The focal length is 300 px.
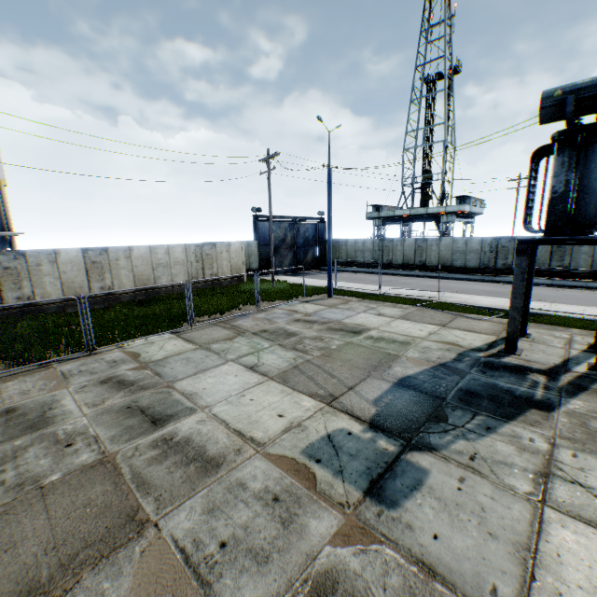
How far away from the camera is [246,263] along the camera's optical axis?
2945cm

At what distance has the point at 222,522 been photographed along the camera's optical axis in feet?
13.8

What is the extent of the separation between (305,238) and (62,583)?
3357 cm

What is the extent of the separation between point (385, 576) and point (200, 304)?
1611 centimetres

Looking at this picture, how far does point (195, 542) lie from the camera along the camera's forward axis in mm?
3959

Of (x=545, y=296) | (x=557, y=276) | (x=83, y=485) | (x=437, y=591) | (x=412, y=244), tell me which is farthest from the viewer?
(x=412, y=244)

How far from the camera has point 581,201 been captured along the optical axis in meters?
7.89

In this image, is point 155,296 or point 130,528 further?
point 155,296

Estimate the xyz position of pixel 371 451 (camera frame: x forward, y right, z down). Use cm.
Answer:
(552, 135, 284)

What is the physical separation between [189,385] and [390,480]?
561 cm

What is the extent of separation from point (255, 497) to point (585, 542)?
4.42 m

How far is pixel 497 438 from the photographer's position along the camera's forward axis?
5770 millimetres

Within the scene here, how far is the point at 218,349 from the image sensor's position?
35.5 feet

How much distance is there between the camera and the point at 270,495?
15.2 feet

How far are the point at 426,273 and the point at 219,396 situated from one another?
1044 inches

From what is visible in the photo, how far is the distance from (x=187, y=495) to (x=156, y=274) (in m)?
17.9

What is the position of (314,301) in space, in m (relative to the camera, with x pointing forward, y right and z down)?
(18.17, 0.99, 0.20)

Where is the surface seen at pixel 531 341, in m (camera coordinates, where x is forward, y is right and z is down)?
(10.72, 8.36, 1.56)

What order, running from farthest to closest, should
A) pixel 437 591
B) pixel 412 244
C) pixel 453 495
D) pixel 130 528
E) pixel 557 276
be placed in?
pixel 412 244, pixel 557 276, pixel 453 495, pixel 130 528, pixel 437 591

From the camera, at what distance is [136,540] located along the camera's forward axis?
4004mm

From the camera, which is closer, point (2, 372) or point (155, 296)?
point (2, 372)

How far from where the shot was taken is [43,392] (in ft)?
26.4

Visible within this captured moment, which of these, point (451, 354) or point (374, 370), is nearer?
point (374, 370)
